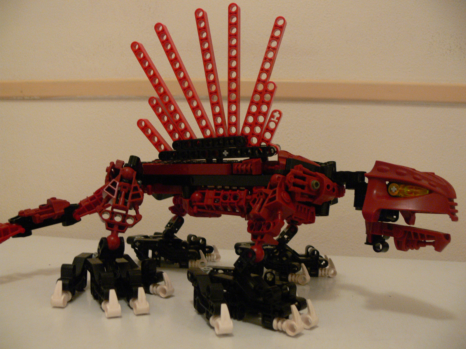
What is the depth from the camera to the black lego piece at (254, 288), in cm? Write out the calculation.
Edges: (193, 299), (306, 299)
Real size across the view ~ 6.8 cm
Size in the image = 306 - 193 = 113 px
Focal length ~ 470 px
Depth = focal length * real size / size in the image = 470 * 6.8 / 113 = 28.3 cm
